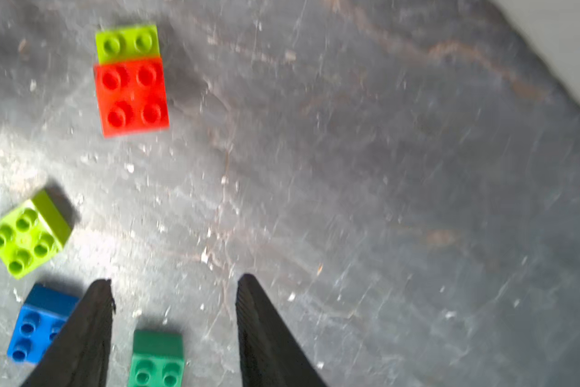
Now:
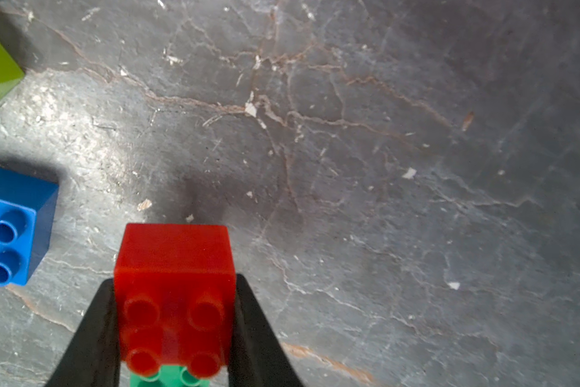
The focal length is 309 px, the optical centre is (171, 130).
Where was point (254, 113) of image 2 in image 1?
[206, 261]
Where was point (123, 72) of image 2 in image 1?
[132, 234]
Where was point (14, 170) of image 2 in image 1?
[55, 289]
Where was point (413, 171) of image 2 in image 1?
[293, 296]
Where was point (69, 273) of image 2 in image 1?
hidden
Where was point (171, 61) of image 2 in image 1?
[161, 229]
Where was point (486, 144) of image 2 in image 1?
[329, 282]
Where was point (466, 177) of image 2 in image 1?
[321, 300]
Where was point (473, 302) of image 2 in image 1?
[331, 376]
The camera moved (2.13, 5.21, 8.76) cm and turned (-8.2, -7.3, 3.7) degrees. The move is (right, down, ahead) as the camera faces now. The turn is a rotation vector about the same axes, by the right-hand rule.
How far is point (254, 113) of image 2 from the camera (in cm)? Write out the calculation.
Same point in image 1: (206, 261)
Lens distortion: small, but non-square pixels can throw off triangulation
Estimated depth ~ 11.3 cm
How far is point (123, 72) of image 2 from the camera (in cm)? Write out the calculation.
Same point in image 1: (132, 234)
Lens distortion: small, but non-square pixels can throw off triangulation
Estimated depth ~ 11.2 cm
